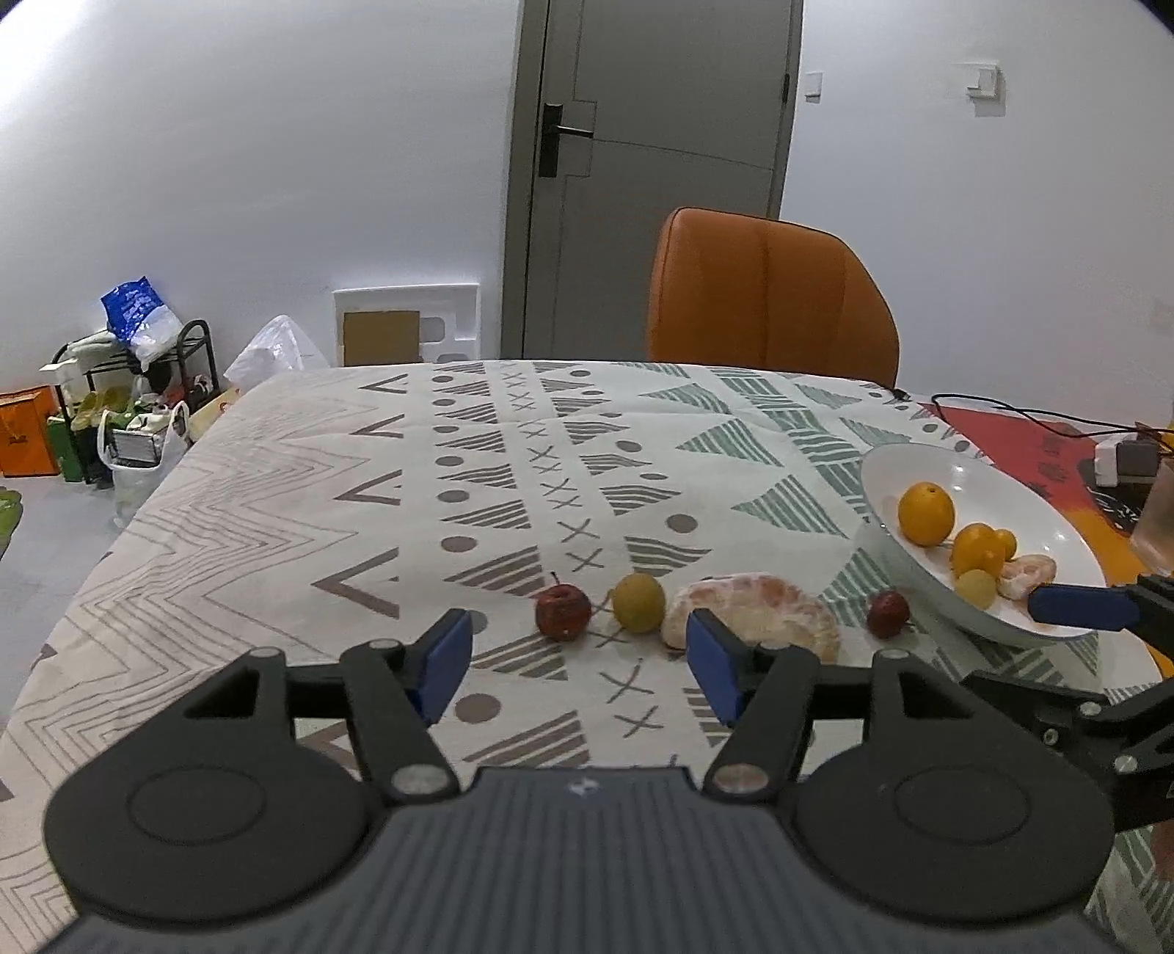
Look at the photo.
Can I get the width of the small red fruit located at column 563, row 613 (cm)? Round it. 3
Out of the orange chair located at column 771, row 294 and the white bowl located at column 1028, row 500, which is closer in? white bowl
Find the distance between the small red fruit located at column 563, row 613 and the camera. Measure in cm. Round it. 24
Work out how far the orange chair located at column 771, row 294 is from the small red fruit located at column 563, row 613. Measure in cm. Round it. 75
